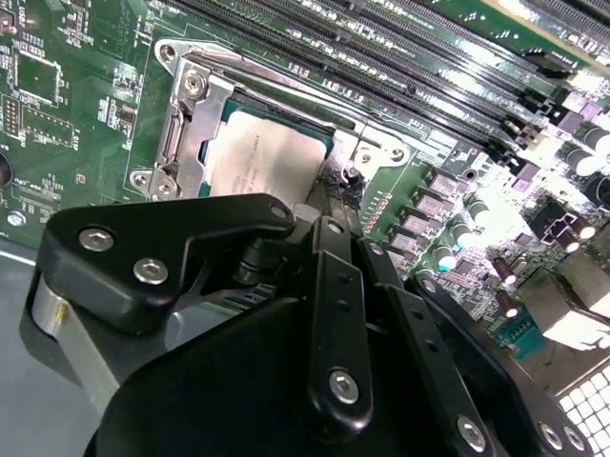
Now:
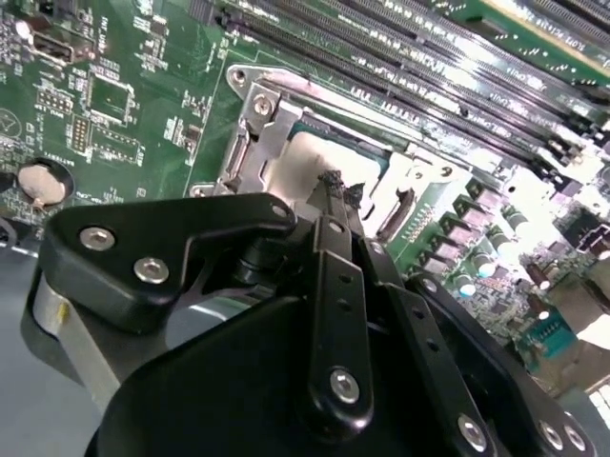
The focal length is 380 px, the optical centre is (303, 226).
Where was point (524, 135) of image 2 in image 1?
[478, 115]
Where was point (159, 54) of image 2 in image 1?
[83, 28]
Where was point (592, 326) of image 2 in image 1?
[559, 323]
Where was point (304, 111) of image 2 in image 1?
[237, 88]
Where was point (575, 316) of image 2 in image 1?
[544, 314]
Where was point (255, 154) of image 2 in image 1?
[191, 136]
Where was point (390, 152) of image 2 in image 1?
[333, 130]
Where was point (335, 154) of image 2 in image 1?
[275, 136]
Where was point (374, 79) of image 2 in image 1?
[310, 53]
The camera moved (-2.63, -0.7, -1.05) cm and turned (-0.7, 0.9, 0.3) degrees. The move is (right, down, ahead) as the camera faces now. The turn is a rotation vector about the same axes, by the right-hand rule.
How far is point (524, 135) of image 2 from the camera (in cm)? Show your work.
Match in image 1: (478, 115)
Lens distortion: small
Without the rotation = (478, 115) rotated by (0.7, -0.9, -0.3) degrees = (471, 110)
Parallax in x = 471 - 524 = -53 px
Pixels from centre = 471 - 303 = 168 px
Depth = (focal length * move right - pixels from centre * move ahead) / parallax = (380 * (-2.63) - 168 * (-1.05)) / (-53) = (-999.4 - (-176.4)) / (-53) = -823 / (-53) = 15.5 cm
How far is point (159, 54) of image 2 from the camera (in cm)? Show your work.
Match in image 1: (83, 28)
Lens distortion: small
Without the rotation = (83, 28) rotated by (0.7, -0.9, -0.3) degrees = (72, 21)
Parallax in x = 72 - 159 = -87 px
Pixels from centre = 72 - 303 = -231 px
Depth = (focal length * move right - pixels from centre * move ahead) / parallax = (380 * (-2.63) - (-231) * (-1.05)) / (-87) = (-999.4 - 242.55) / (-87) = -1241.95 / (-87) = 14.3 cm
